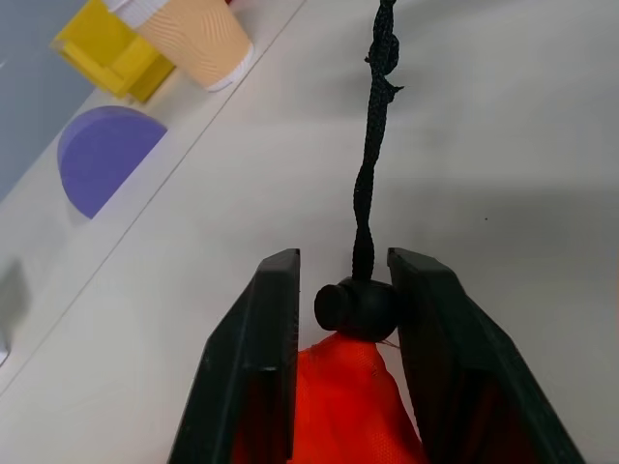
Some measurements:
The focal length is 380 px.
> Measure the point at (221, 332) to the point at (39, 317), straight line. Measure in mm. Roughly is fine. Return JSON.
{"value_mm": 302}
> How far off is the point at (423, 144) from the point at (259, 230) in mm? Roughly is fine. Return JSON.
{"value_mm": 87}
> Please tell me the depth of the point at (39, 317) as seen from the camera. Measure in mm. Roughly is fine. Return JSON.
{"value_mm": 295}
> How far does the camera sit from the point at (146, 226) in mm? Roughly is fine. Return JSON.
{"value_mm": 270}
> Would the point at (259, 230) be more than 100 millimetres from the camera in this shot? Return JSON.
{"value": true}
